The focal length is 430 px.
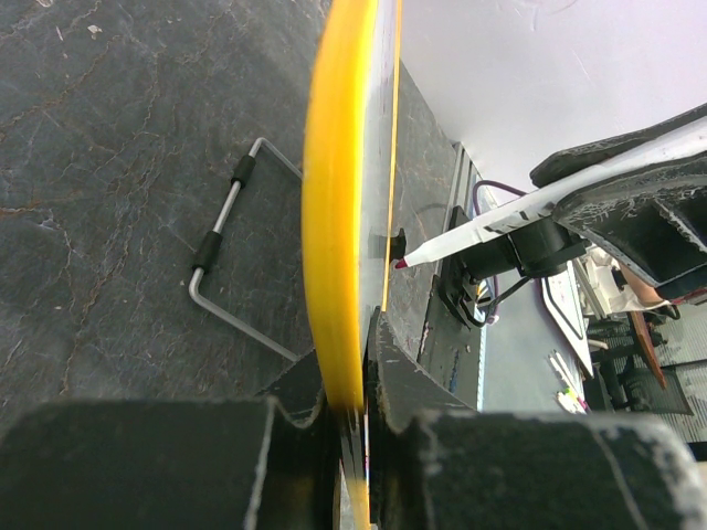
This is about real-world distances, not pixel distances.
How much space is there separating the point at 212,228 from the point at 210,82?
11.7 centimetres

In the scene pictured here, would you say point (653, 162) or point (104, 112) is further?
point (104, 112)

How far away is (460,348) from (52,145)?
425 mm

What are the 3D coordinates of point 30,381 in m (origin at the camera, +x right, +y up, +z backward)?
(-0.132, -0.046, -0.171)

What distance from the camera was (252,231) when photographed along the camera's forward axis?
297 mm

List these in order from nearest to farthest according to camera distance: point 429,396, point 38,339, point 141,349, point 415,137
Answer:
point 429,396, point 38,339, point 141,349, point 415,137

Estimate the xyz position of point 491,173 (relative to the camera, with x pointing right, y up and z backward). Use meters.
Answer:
(0.245, 0.173, -0.812)

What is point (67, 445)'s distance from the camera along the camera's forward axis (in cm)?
3.3

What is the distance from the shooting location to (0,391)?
16.3cm

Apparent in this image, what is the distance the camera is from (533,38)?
0.65 m

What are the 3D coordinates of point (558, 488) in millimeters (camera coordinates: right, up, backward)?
(14, -16, -30)

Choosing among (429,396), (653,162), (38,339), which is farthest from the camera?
(38,339)

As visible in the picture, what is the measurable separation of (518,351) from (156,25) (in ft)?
2.04

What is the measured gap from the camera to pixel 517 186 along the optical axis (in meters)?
0.82

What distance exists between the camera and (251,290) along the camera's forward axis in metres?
0.28

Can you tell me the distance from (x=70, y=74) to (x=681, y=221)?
294 millimetres

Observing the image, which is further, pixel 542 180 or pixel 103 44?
pixel 103 44

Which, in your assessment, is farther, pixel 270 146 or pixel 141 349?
pixel 270 146

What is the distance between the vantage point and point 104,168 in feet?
0.74

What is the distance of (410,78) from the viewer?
0.69 metres

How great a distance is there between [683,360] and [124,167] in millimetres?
3267

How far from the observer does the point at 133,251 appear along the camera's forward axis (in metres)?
0.22

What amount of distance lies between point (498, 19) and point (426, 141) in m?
0.22
